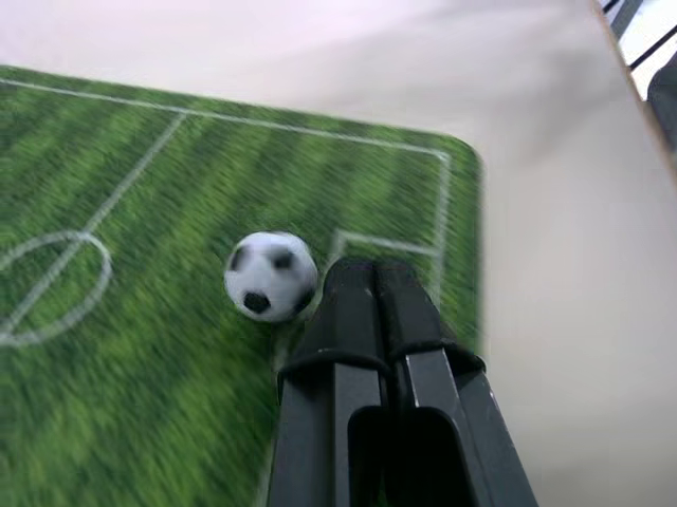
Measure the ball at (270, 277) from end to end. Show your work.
Physical size ≈ 2.3 cm
Opposite edges: (224, 277), (317, 277)
Size in the image = 317 − 224 = 93 px
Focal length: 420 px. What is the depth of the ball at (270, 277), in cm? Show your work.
Depth = focal length × physical size ÷ size in the image = 420 × 2.3 ÷ 93 = 10.4 cm
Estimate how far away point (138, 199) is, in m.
0.14
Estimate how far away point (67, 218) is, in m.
0.13
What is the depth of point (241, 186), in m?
0.14
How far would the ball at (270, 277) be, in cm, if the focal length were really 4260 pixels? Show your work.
Depth = focal length × physical size ÷ size in the image = 4260 × 2.3 ÷ 93 = 105.4 cm
